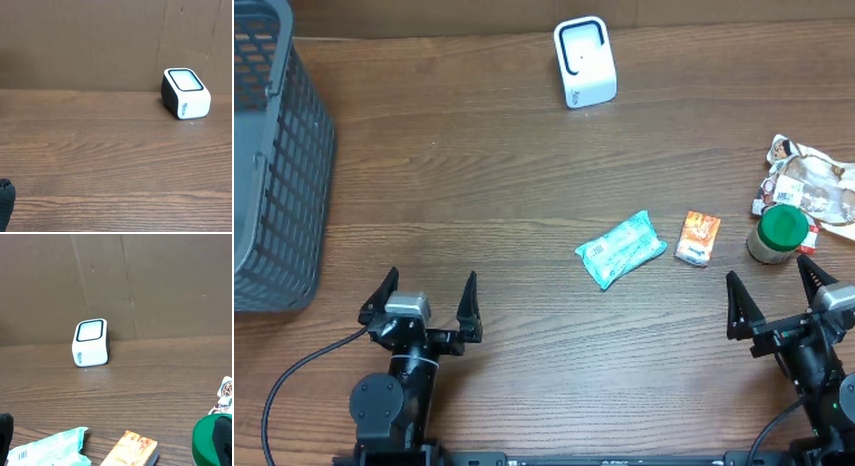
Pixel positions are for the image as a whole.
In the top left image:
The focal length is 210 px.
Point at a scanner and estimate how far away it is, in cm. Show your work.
Position in the image: (187, 93)
Opposite edges: (161, 93), (209, 93)
Apparent span = 209 - 161 = 48 px
Real span: about 12.0 cm
Distance from the camera = focal length * real span / apparent span = 210 * 12.0 / 48 = 52.5 cm
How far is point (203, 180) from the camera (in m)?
0.332
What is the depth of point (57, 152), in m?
0.371
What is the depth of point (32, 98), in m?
0.555
